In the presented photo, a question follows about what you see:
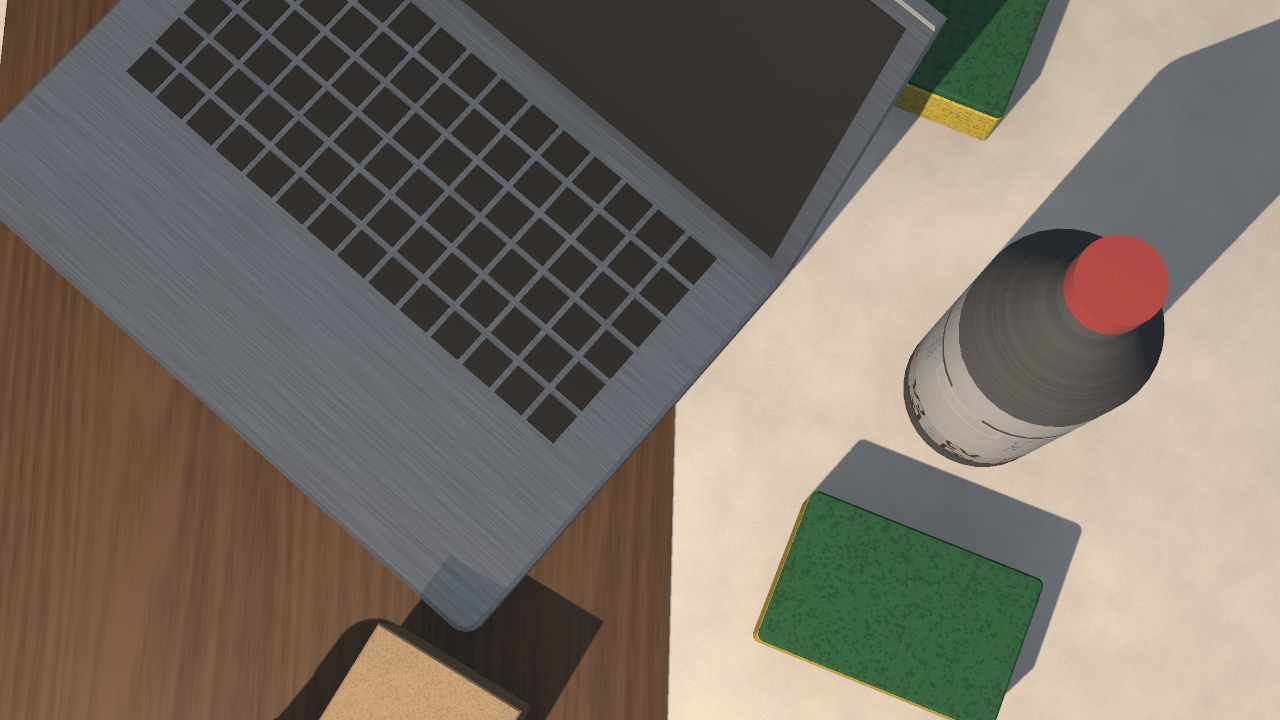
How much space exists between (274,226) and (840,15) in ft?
0.95

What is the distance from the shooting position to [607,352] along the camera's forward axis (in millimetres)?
704

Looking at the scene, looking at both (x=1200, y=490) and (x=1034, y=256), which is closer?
(x=1034, y=256)

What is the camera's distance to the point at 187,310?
71.0 centimetres

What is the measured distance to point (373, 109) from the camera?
0.72 meters

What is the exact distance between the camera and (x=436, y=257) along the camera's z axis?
0.71 meters

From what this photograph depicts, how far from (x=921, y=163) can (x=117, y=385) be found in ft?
1.25

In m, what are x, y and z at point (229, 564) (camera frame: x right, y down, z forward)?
(-0.182, 0.091, 0.701)

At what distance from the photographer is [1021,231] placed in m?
0.73

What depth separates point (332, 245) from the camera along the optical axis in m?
0.71

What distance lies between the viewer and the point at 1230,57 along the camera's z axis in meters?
0.74

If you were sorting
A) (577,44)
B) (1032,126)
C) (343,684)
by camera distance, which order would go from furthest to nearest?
1. (1032,126)
2. (577,44)
3. (343,684)

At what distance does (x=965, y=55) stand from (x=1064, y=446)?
0.18 meters

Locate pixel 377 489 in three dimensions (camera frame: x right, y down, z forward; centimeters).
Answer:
(-11.5, 5.7, 69.5)

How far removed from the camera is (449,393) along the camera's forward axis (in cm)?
70.2

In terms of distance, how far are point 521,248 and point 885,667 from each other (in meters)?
0.24

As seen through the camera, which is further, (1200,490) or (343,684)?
(1200,490)
